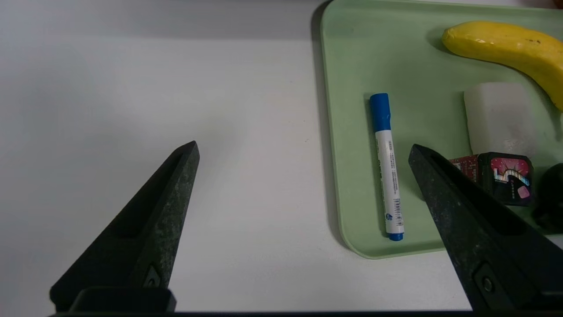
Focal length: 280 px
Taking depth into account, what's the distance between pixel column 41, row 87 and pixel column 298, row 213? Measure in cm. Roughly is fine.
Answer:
26
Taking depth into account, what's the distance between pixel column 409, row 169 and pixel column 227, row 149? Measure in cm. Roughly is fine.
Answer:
19
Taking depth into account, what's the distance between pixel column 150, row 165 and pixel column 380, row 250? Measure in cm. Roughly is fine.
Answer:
23
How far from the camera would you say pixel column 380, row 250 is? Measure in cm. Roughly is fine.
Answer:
28
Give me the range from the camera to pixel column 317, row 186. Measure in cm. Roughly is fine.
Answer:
28
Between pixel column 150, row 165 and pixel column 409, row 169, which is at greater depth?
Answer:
pixel column 409, row 169
